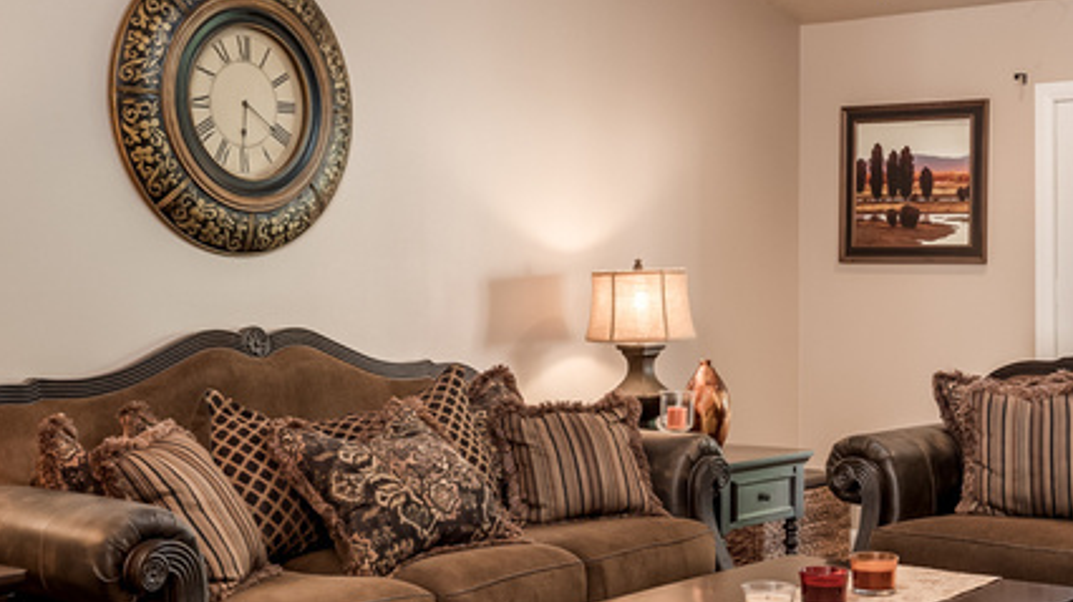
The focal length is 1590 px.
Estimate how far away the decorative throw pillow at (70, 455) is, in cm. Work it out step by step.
Endpoints: (35, 439), (160, 418)
Real size ≈ 29.7 cm
Apparent size = sqrt((160 - 35)^2 + (439 - 418)^2) = 127 px
Distance = focal length * real size / apparent size = 1590 * 29.7 / 127 = 371.8 cm
